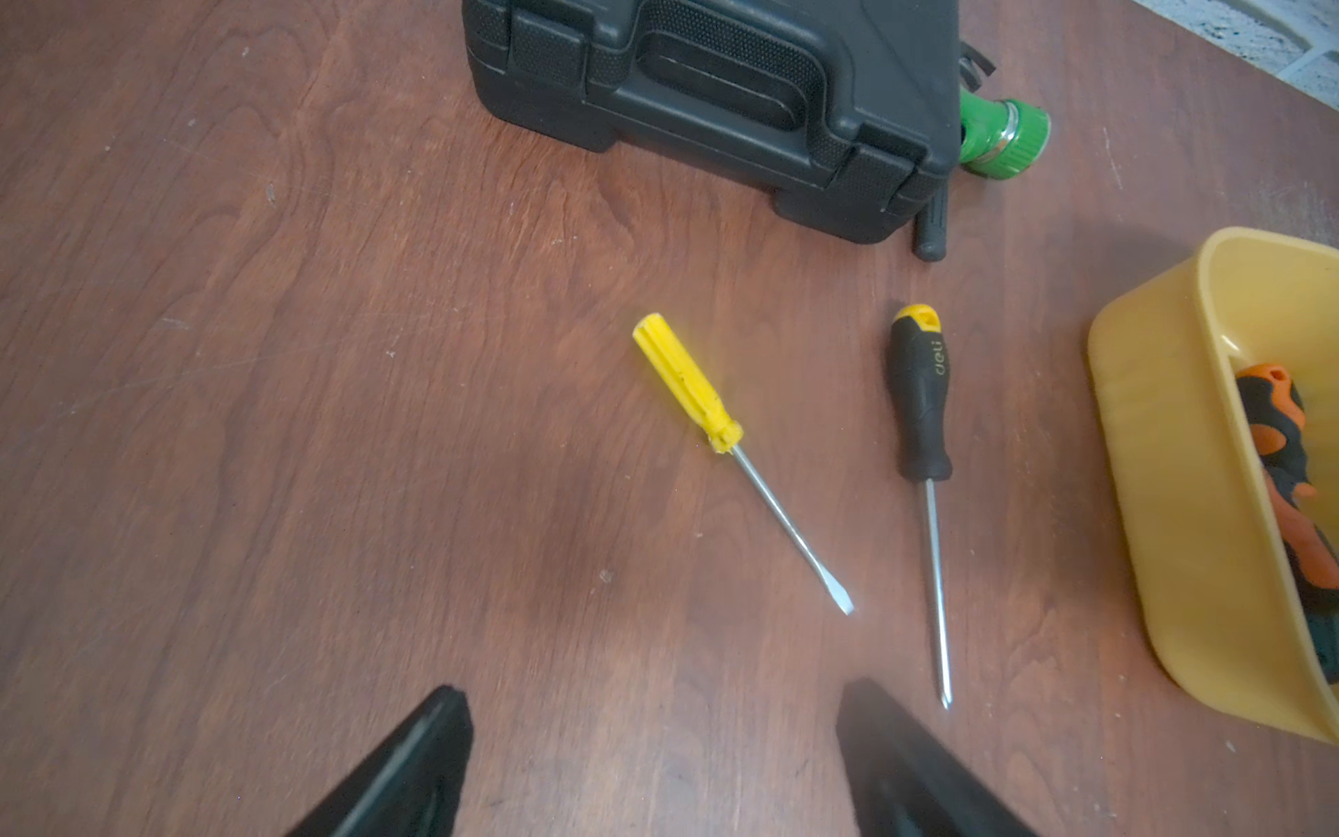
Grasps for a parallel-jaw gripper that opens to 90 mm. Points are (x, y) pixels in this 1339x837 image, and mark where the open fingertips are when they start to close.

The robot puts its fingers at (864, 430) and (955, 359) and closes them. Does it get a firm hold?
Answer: Yes

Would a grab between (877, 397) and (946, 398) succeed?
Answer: Yes

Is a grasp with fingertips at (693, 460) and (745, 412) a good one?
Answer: Yes

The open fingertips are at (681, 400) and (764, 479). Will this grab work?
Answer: No

